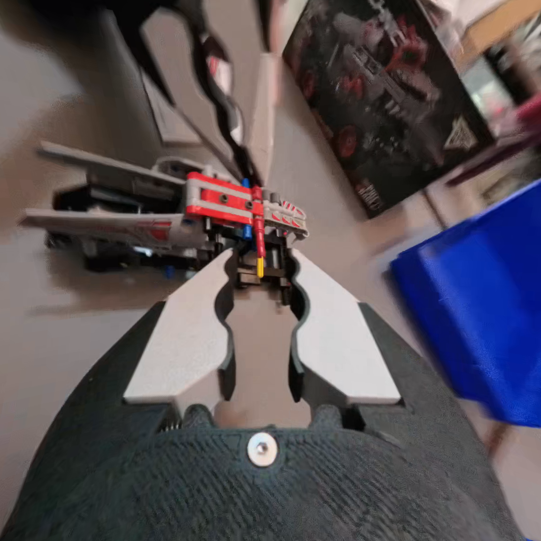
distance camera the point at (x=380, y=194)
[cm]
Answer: 31.5cm
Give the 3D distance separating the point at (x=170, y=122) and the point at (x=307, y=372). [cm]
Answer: 26.8cm
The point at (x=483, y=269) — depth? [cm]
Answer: 42.8cm
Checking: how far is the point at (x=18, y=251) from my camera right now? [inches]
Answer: 6.5in
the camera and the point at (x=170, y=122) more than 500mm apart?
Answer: no
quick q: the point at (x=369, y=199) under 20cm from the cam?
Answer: no
